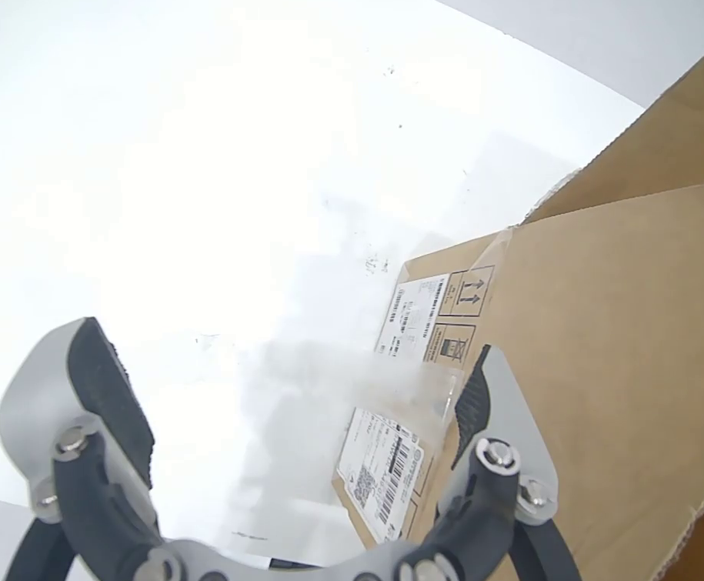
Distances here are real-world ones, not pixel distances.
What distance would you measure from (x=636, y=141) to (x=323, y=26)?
0.30 m

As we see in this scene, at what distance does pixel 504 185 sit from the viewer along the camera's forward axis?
0.42 m

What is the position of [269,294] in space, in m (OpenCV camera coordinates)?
(-0.078, 0.003, 0.345)

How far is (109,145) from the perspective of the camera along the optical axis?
30.8 centimetres

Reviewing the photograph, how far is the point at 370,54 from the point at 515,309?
1.009 feet

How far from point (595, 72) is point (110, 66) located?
1438 mm

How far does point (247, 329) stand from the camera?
1.108ft

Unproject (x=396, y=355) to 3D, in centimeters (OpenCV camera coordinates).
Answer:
(3.8, 5.7, 32.3)

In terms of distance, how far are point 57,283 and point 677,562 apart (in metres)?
0.61

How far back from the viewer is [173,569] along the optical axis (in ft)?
0.16

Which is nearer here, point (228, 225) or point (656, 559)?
point (656, 559)

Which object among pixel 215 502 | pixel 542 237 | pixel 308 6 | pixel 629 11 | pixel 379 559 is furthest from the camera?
pixel 629 11

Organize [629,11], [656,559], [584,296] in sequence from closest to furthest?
1. [656,559]
2. [584,296]
3. [629,11]

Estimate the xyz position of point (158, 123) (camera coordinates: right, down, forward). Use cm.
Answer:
(-17.4, -15.3, 32.1)

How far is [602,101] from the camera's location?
45.8 cm

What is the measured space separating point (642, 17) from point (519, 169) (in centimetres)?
144.5

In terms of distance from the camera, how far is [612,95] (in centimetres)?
46.3

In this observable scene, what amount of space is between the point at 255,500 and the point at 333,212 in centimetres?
29.4

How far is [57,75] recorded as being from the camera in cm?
29.6

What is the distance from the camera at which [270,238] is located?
34.7cm

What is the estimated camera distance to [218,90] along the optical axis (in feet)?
1.11

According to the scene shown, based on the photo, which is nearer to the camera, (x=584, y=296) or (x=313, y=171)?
(x=584, y=296)

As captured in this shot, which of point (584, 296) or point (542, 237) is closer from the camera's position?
point (584, 296)
